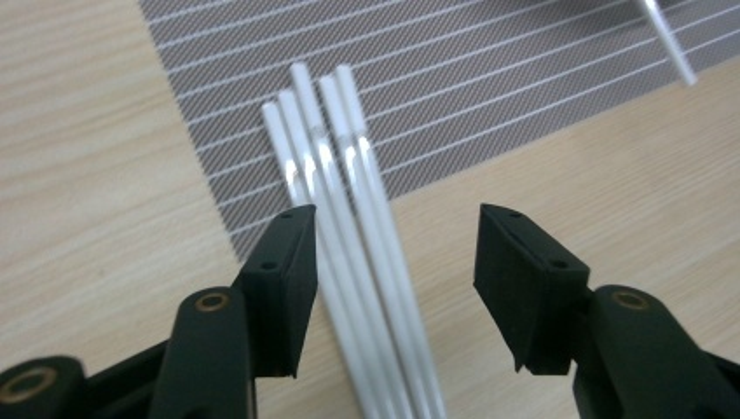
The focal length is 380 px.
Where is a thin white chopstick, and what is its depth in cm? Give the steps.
Position in the image: (342, 241)
Opposite edges: (332, 257), (360, 248)
Span in the image = √((360 - 332)² + (257 - 248)²) = 29 px
Real span ≈ 1.2 cm
Distance = focal length · real span / span in the image = 380 · 1.2 / 29 = 15.7 cm
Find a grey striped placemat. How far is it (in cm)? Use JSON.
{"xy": [482, 74], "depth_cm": 18.0}
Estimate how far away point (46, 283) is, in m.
0.141
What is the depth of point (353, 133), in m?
0.160
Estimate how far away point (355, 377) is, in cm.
14.6
